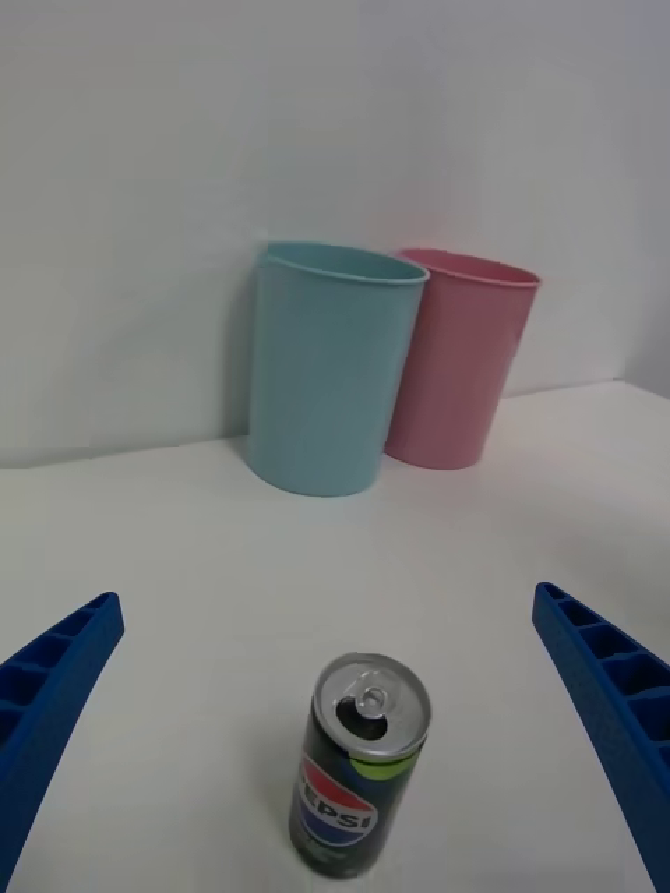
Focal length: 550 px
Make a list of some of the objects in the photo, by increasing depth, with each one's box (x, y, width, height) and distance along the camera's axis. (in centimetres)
pepsi can: [289, 653, 142, 226]; 23.3 cm
light blue bin: [248, 243, 181, 254]; 47.5 cm
pink bin: [385, 248, 155, 221]; 55.7 cm

